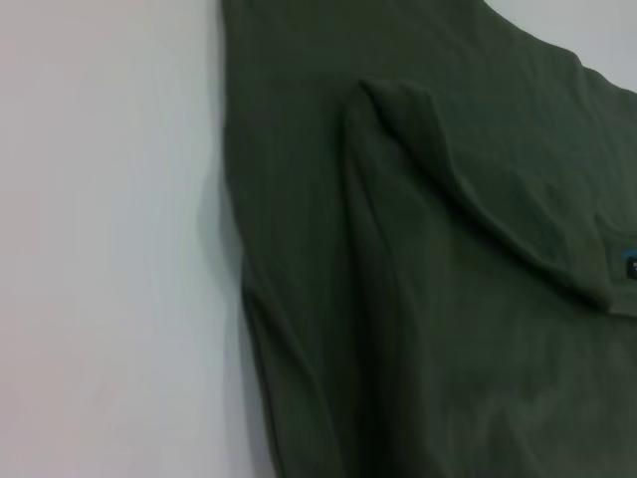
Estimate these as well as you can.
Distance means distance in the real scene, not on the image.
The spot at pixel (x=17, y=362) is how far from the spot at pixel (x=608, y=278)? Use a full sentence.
Taking depth into account, the spot at pixel (x=608, y=278) and the spot at pixel (x=17, y=362) are 31.7 cm apart.

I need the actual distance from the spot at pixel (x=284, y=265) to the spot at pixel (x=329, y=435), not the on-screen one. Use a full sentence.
Taking depth into account, the spot at pixel (x=284, y=265) and the spot at pixel (x=329, y=435) are 6.5 cm apart.

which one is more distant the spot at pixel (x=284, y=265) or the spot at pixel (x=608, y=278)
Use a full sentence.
Of the spot at pixel (x=284, y=265) and the spot at pixel (x=608, y=278), the one with the larger depth is the spot at pixel (x=608, y=278).

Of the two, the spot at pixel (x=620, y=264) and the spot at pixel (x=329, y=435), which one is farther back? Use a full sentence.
Between the spot at pixel (x=620, y=264) and the spot at pixel (x=329, y=435), the greater distance from the camera belongs to the spot at pixel (x=620, y=264).

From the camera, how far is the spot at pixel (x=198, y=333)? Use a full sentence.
The distance between the lens and the spot at pixel (x=198, y=333) is 20.1 cm.

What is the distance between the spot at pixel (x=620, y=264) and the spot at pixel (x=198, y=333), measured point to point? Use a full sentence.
The estimated distance from the spot at pixel (x=198, y=333) to the spot at pixel (x=620, y=264) is 28.6 cm.

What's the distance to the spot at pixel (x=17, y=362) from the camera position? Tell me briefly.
The spot at pixel (x=17, y=362) sits 16.7 cm from the camera.

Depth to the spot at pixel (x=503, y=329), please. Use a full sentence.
From where the picture was taken, the spot at pixel (x=503, y=329) is about 28.2 cm away.

